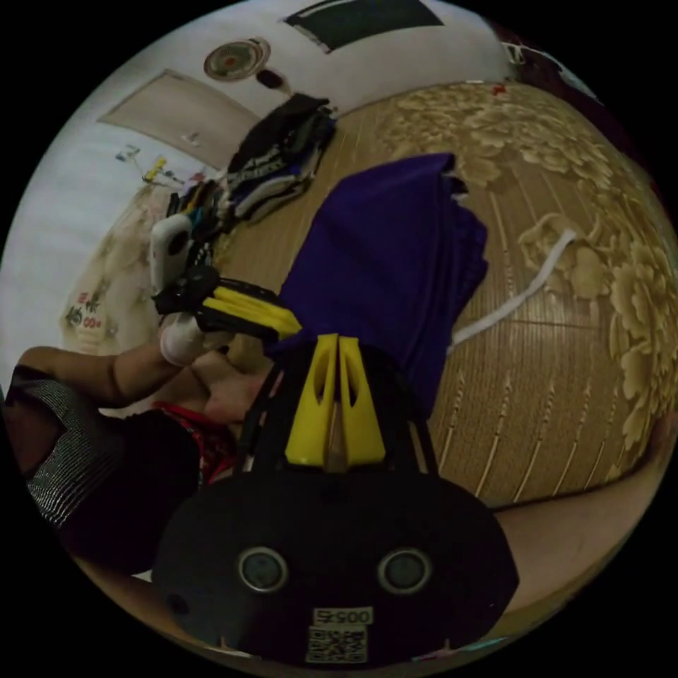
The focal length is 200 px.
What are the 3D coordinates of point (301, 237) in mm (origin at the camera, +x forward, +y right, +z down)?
(372, -83, -221)

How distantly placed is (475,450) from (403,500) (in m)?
0.185

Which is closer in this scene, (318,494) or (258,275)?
(318,494)

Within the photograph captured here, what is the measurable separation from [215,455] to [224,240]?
79.9 cm

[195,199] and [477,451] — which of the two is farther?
[195,199]

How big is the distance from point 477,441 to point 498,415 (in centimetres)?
3.5

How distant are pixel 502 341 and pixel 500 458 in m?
0.122

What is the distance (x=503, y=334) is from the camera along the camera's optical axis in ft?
0.535

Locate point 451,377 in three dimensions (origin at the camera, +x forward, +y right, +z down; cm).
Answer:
(19.0, 11.7, 3.5)

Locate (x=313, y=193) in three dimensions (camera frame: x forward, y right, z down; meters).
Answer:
(0.384, -0.067, -0.352)

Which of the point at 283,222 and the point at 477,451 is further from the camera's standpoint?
the point at 283,222

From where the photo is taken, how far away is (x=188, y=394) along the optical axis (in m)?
0.392

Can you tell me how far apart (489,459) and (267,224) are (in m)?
0.668

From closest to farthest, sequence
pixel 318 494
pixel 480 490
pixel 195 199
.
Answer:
pixel 318 494 < pixel 480 490 < pixel 195 199

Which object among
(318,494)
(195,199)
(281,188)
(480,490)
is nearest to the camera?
(318,494)

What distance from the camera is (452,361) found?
193 mm

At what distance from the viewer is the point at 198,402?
0.396m

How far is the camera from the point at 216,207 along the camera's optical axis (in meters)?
0.645

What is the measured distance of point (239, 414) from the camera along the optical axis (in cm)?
34.0

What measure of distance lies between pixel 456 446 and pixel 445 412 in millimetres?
41

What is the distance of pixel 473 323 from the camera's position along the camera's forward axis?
183 mm

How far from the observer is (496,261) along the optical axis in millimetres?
171

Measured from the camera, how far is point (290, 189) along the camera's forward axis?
39.4 cm
